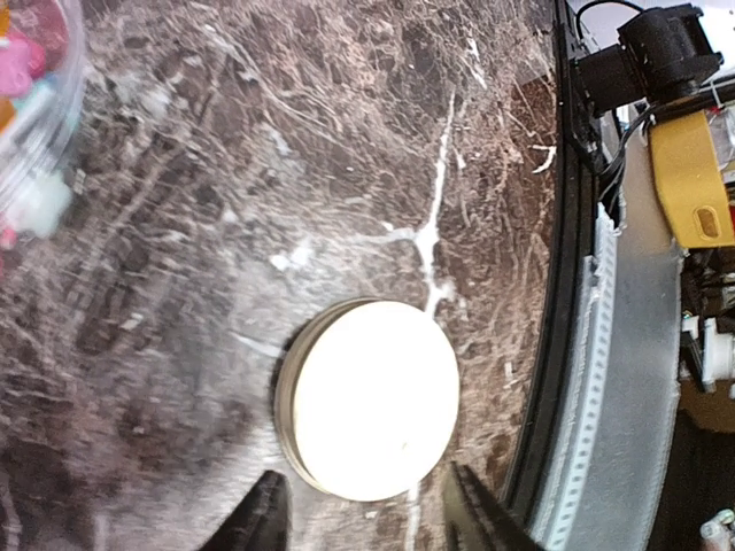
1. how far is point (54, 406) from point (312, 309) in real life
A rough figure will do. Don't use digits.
Ten centimetres.
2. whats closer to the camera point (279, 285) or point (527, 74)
Point (279, 285).
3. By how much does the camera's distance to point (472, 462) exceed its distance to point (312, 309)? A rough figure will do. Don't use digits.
Four centimetres.
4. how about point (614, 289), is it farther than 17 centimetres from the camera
Yes.
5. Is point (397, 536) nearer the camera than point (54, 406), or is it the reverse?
Point (54, 406).
